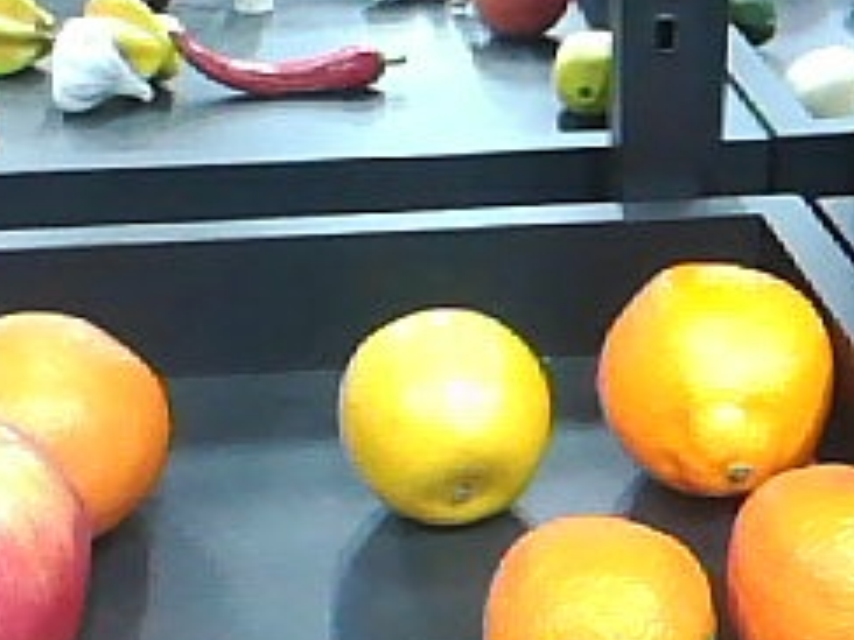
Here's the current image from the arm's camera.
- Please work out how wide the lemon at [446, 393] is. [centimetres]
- About 8.0 cm across.
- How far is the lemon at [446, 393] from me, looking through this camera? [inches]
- I'd estimate 25.3 in.
